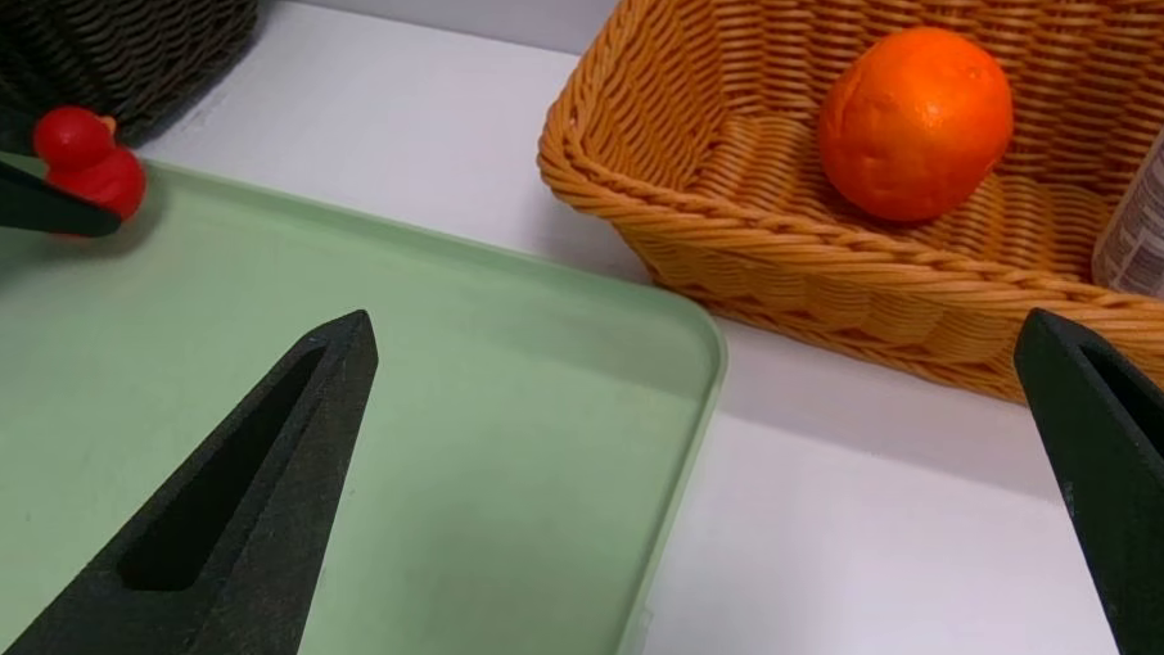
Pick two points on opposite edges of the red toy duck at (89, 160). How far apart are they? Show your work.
Actual size ≈ 3.6 cm
Edges: (73, 194), (111, 118)
Apparent size = √((111 − 73)² + (194 − 118)²) = 85 px
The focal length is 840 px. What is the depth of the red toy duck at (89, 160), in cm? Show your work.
Distance from the camera = focal length × actual size ÷ apparent size = 840 × 3.6 ÷ 85 = 35.6 cm
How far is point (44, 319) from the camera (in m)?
0.36
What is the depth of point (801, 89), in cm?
40.8
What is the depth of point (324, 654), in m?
0.27
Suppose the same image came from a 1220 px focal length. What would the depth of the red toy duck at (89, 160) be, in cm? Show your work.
Distance from the camera = focal length × actual size ÷ apparent size = 1220 × 3.6 ÷ 85 = 51.7 cm
